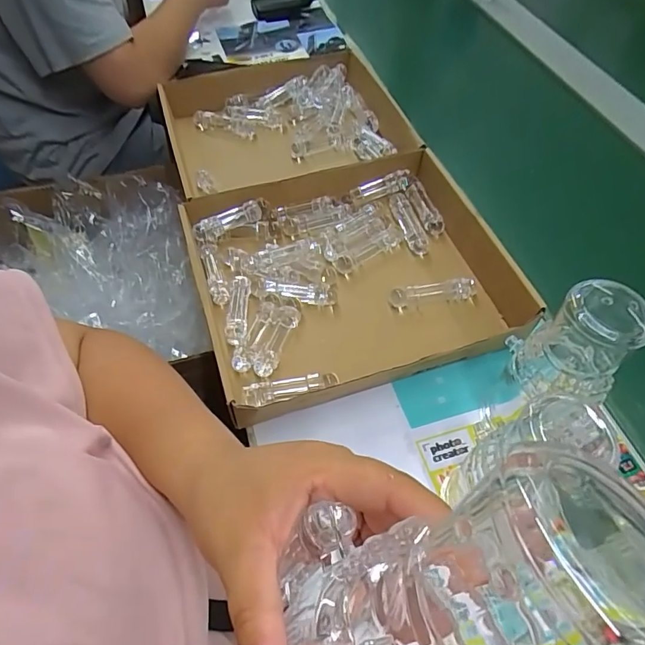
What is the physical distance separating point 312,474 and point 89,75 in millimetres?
842

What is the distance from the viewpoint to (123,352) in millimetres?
333

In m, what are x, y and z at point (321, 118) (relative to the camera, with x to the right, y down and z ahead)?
(-0.002, -0.303, 0.707)

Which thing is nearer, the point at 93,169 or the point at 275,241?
the point at 275,241

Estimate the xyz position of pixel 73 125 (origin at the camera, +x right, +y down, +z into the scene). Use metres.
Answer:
(-0.459, -0.362, 0.866)

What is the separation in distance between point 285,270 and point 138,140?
2.320 feet

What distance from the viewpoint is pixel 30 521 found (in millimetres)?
201

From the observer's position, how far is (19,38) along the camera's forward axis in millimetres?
727

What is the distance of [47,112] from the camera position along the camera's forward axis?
84.3cm

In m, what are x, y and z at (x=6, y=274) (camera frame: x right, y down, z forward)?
(-0.208, -0.031, 0.303)

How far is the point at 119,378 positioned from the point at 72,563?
0.13m

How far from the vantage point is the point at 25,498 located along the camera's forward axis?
0.675ft

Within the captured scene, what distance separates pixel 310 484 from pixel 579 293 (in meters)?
0.23

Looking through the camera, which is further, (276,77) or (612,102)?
(612,102)

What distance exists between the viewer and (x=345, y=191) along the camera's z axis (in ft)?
1.95

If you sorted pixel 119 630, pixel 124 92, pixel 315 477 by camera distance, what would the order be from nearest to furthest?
1. pixel 315 477
2. pixel 119 630
3. pixel 124 92

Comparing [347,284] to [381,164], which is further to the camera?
[381,164]

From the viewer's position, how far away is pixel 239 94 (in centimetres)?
73.8

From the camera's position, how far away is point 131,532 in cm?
23.5

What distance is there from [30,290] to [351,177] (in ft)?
1.29

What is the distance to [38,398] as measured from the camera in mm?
246

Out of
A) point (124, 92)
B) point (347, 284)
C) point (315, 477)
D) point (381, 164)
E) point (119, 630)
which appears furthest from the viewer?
point (124, 92)
